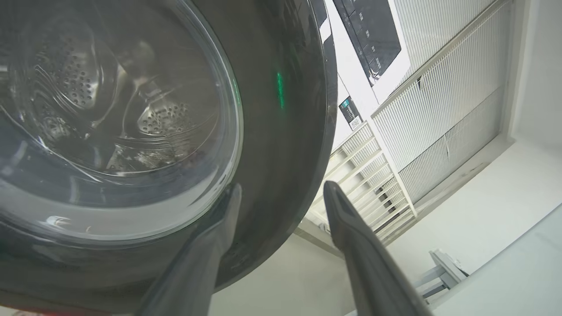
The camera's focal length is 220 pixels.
Tell me the distance from the camera to point <380, 47>.
A: 64.9 centimetres B: 32.0 centimetres
B
Tell me the distance from the camera to point <386, 67>.
A: 6.7 centimetres B: 20.0 centimetres C: 34.6 centimetres D: 11.6 centimetres
C
Tell me the distance from the camera to point <382, 84>.
A: 35.9 centimetres B: 9.0 centimetres C: 18.0 centimetres
A
Tell me the distance from the camera to point <388, 67>.
A: 35.0 centimetres B: 55.4 centimetres
A
